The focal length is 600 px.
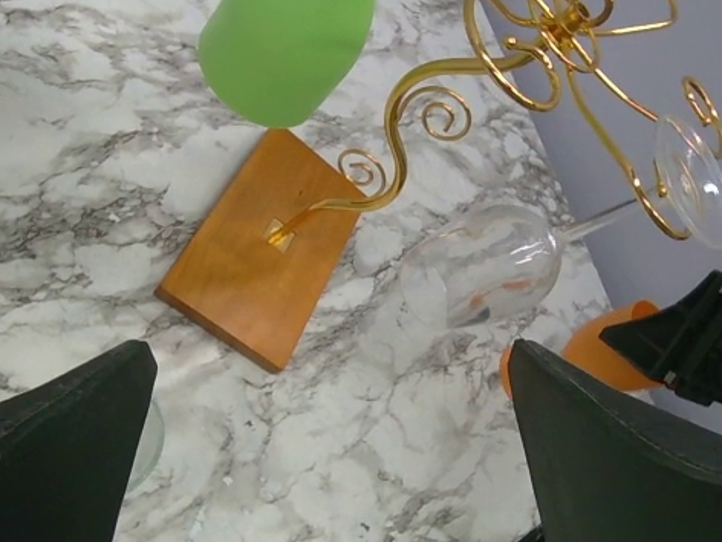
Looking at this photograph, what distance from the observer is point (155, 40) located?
55.1 centimetres

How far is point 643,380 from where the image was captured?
0.56 m

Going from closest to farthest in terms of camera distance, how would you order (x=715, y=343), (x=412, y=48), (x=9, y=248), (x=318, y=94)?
(x=318, y=94) → (x=9, y=248) → (x=715, y=343) → (x=412, y=48)

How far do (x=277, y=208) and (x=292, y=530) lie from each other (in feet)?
0.89

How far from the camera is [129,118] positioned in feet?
1.67

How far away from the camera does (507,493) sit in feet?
2.03

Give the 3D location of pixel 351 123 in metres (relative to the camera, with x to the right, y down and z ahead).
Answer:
(-0.011, -0.163, 0.666)

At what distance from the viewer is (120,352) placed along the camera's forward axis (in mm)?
133

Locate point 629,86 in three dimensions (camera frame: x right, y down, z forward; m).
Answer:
(0.369, -0.253, 0.823)

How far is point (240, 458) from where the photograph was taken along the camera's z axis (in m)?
0.47

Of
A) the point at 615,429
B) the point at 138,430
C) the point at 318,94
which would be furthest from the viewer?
the point at 318,94

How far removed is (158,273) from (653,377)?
1.346ft

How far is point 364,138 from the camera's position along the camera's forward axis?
67.2 cm

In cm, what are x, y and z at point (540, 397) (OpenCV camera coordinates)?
(3.8, 2.6, 12.5)

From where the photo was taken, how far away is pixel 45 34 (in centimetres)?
48.9

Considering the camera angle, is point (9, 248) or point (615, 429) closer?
point (615, 429)

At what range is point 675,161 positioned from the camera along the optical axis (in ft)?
0.90

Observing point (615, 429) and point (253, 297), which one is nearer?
point (615, 429)

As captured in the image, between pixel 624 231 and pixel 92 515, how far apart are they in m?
0.87

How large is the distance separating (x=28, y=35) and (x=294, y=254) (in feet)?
0.92

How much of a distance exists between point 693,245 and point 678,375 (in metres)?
0.39

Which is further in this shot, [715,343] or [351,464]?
[351,464]

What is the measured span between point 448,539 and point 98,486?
1.654 feet
